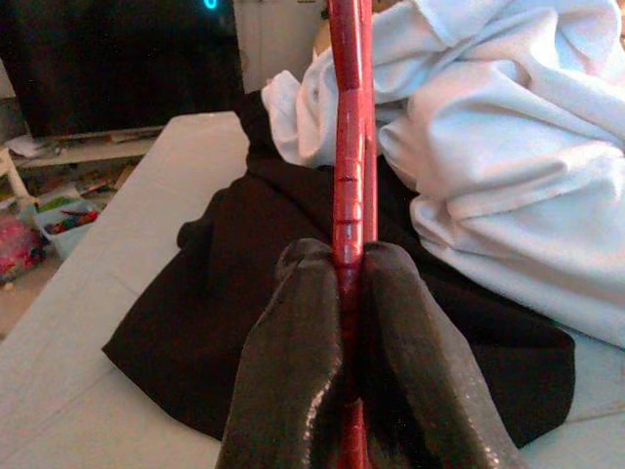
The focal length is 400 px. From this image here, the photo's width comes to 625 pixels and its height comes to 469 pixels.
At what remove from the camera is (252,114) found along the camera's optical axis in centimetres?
36.5

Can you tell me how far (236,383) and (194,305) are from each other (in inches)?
7.07

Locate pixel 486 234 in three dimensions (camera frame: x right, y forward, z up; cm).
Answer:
(9.2, 21.2, 0.0)

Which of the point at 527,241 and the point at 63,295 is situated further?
the point at 63,295

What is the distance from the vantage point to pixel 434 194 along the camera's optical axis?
239mm

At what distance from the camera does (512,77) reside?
214 millimetres

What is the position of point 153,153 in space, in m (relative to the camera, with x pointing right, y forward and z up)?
(-0.214, 0.522, 0.105)

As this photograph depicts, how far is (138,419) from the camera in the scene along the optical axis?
7.18 inches

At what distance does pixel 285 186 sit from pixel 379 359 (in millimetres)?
229

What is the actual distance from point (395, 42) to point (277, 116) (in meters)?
0.123

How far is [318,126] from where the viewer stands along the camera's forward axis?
12.05 inches

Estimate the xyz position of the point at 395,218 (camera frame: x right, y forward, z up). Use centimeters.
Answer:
(5.3, 26.6, 1.0)

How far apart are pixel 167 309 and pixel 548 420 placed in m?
0.199

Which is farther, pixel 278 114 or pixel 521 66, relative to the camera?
pixel 278 114

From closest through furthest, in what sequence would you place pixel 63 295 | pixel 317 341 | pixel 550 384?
1. pixel 317 341
2. pixel 550 384
3. pixel 63 295

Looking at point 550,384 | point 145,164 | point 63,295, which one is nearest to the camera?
point 550,384

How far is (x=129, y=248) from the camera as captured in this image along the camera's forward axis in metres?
0.309

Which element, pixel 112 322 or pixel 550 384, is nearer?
pixel 550 384

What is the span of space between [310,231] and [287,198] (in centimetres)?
4.1

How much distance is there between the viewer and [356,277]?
0.081m

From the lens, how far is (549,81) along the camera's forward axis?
20.6cm

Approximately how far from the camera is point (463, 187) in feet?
0.708

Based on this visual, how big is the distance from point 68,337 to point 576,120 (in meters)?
0.304
